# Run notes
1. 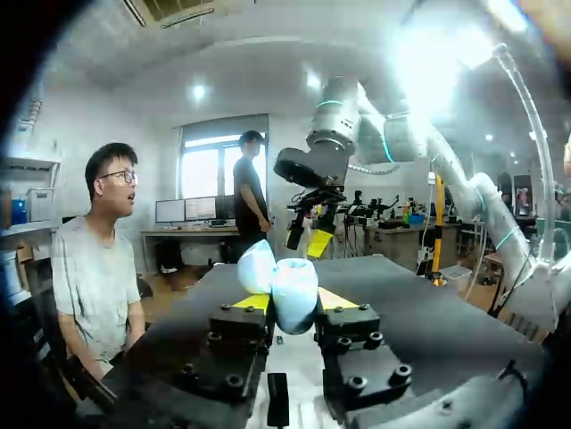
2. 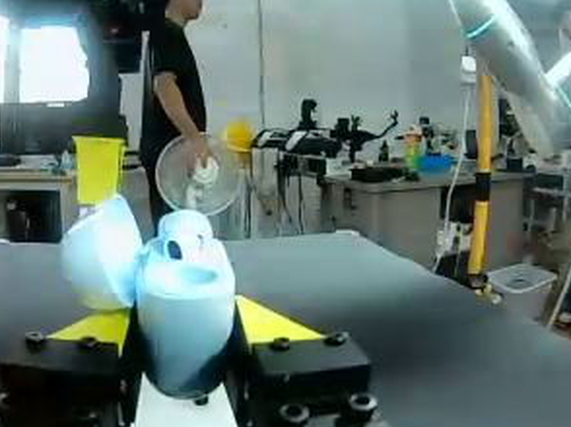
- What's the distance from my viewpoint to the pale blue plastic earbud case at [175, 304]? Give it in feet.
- About 0.3 feet.
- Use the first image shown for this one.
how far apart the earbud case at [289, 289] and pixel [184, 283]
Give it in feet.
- About 8.3 feet.
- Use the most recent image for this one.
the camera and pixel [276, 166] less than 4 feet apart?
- No.
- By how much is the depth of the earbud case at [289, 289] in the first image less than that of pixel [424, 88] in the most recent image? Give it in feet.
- 9.7 feet.
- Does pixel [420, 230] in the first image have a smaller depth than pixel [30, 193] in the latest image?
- Yes.
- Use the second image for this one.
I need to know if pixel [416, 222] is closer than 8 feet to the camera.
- Yes.
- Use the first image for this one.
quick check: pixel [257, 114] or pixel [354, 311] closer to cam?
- Pixel [354, 311].
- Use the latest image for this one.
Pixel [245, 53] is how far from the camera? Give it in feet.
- About 8.7 feet.
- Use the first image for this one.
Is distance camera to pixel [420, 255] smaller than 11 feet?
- Yes.
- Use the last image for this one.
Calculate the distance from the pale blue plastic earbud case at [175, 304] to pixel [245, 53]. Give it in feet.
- About 9.2 feet.
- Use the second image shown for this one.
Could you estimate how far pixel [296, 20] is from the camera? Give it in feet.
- About 8.9 feet.
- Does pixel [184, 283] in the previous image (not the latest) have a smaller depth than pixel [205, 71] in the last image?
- Yes.
